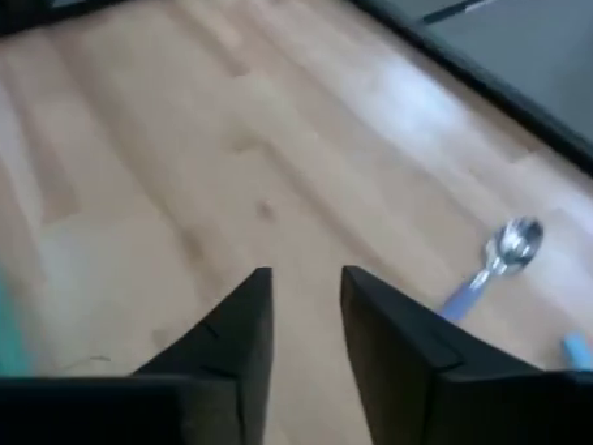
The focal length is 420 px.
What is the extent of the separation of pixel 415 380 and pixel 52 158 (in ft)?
1.320

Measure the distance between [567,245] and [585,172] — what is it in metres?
0.093

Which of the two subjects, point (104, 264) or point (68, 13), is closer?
point (104, 264)

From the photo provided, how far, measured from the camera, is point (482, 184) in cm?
40.9

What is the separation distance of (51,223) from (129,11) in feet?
1.036

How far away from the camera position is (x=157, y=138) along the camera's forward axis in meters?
0.400

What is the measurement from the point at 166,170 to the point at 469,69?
34.1cm

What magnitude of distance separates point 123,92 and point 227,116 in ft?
0.378

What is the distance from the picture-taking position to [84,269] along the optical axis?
320 millimetres

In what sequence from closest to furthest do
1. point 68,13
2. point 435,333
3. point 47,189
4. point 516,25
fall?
point 435,333 → point 47,189 → point 68,13 → point 516,25

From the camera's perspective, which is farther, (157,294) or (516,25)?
(516,25)

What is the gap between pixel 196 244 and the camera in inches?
13.55

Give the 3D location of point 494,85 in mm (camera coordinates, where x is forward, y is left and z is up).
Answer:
(457, -209, 145)

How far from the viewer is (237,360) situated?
6.1 centimetres

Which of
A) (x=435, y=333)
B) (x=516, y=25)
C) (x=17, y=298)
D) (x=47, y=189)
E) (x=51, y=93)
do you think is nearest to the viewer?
(x=435, y=333)

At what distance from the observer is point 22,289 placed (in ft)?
1.009

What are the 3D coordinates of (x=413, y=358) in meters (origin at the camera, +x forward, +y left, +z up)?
(0.065, -0.018, -0.021)

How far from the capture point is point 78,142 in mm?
389

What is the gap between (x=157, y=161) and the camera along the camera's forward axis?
385 mm

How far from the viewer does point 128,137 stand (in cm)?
39.7

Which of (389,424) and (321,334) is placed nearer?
(389,424)

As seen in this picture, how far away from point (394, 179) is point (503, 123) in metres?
0.148

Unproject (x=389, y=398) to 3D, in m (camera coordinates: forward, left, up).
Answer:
(0.076, -0.016, -0.031)
